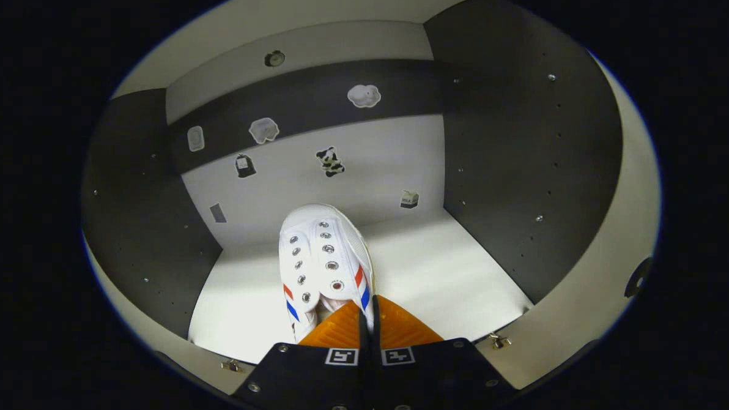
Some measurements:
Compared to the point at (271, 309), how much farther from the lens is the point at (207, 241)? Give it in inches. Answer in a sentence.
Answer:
The gap is 3.2 inches.
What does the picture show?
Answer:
It shows a white shoe without laces next to the orange fingers of a gripper, inside a box-like space with stickers on the back wall.
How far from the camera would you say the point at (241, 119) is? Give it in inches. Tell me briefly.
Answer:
Looks like 9.3 inches.
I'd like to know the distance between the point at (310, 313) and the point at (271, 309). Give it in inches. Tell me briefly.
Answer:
Roughly 6.9 inches in a straight line.
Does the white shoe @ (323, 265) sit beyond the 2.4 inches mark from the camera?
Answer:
yes
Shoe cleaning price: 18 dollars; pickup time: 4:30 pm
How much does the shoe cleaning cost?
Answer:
18 dollars
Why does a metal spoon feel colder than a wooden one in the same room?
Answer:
Metal conducts heat away from your hand faster than wood does.
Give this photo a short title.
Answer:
White Shoe in a Gripper
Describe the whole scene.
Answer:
A wide-angle camera looks into a box-like space with dark side walls, a white floor and a grey and black back wall dotted with stickers. In front, a white shoe with metal eyelets and red and blue stripes sits at the orange fingers of a black gripper.
